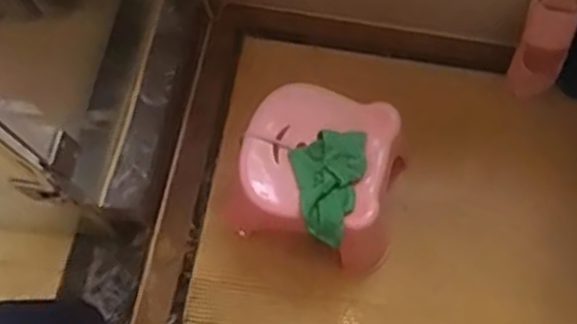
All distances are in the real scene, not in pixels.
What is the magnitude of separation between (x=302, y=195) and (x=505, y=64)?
1.965 ft

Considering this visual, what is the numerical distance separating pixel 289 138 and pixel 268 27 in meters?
0.399

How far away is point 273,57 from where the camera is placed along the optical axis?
5.057ft

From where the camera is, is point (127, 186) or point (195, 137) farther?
point (195, 137)

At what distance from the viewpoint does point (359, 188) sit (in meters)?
1.188

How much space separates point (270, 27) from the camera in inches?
60.94

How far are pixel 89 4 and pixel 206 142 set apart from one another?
0.390 m

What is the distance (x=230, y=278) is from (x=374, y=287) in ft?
0.898

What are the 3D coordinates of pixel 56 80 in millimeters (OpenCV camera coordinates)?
(-504, -184, 1614)

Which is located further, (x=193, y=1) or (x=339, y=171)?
(x=193, y=1)

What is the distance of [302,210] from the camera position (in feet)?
3.893

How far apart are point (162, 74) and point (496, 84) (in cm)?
67.9

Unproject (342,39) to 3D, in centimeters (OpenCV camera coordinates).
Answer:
(12.0, -27.1, 155.1)

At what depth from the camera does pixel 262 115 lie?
1.271 m

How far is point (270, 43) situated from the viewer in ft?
5.106

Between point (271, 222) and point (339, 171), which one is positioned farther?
point (271, 222)

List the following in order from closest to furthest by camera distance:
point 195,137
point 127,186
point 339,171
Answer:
point 339,171, point 127,186, point 195,137

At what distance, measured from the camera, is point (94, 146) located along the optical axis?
52.70 inches

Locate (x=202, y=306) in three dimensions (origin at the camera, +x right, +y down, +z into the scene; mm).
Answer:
(-155, 267, 1378)

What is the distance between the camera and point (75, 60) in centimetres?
159.9

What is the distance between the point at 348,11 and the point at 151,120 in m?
0.498

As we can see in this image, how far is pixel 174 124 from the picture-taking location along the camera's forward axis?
1.375 m

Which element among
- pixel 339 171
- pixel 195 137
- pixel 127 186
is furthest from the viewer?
pixel 195 137
